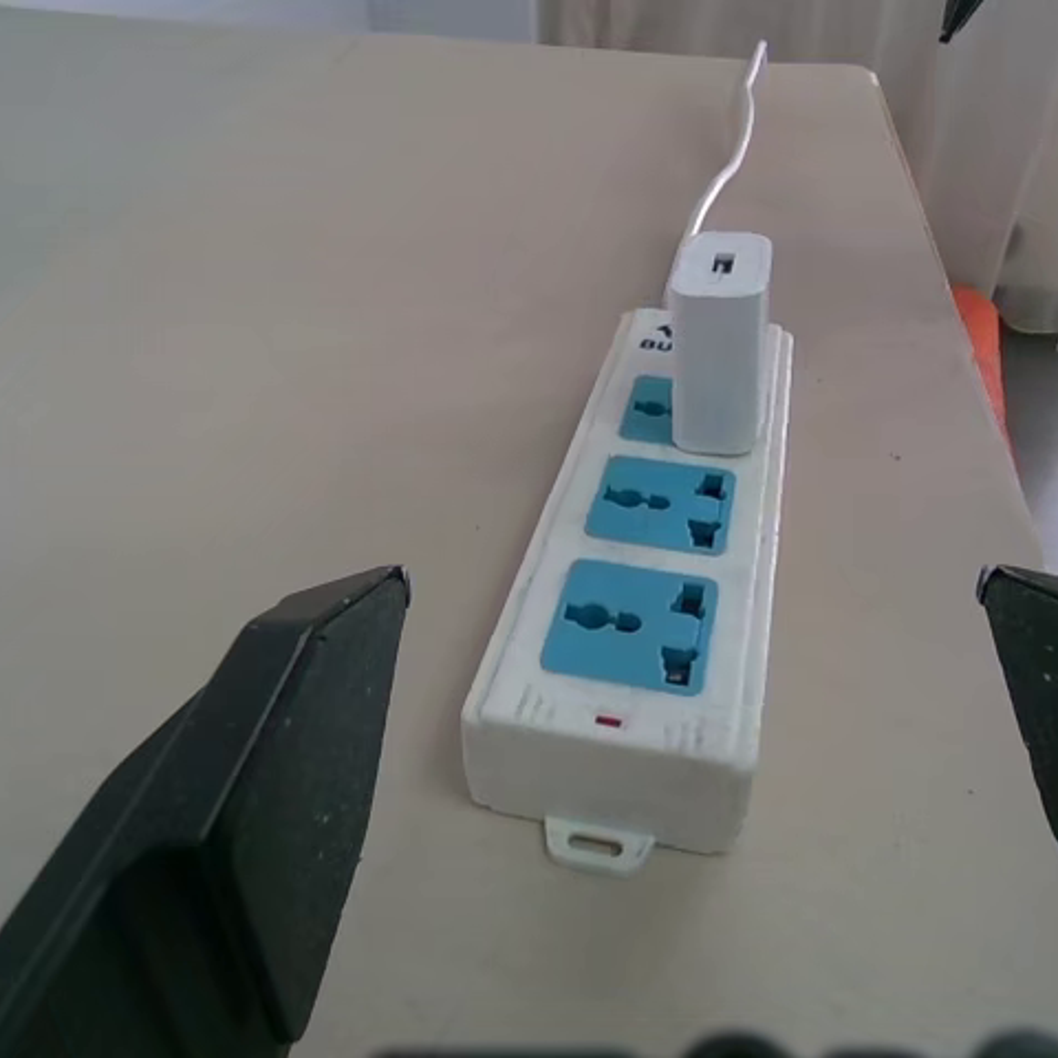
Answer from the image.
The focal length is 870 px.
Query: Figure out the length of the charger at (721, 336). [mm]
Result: It comes to about 58 mm.
